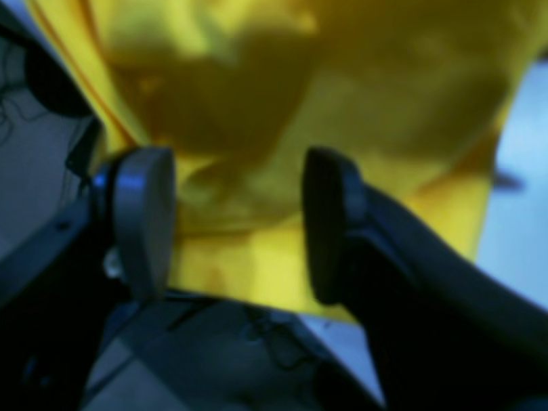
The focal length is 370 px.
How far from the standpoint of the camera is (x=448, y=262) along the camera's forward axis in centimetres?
6.8

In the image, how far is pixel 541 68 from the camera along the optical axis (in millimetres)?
184

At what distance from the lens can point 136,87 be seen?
14.7 centimetres

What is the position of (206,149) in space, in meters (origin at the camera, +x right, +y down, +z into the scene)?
(-0.029, -0.024, 0.157)

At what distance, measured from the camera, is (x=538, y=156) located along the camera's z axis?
0.190 metres

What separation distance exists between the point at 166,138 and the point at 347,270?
10.6 centimetres

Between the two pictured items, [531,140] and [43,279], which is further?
[531,140]

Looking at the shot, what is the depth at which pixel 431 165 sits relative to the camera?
163 millimetres

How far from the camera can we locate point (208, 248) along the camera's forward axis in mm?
169

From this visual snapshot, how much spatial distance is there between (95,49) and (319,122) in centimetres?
9.5

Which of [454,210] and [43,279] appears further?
[454,210]

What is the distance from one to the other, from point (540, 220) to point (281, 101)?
0.466 ft

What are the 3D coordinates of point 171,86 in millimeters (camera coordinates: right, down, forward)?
(-42, -49, 147)

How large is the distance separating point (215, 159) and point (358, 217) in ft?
0.303

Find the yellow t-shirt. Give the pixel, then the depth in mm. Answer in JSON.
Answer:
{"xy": [274, 107], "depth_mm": 152}

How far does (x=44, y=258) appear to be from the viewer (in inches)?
2.58

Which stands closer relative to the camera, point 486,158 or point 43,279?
point 43,279

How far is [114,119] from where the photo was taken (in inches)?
5.79
